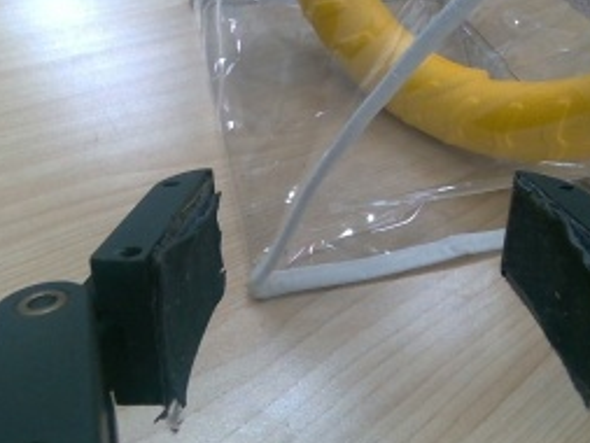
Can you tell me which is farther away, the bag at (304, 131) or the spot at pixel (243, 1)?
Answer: The spot at pixel (243, 1).
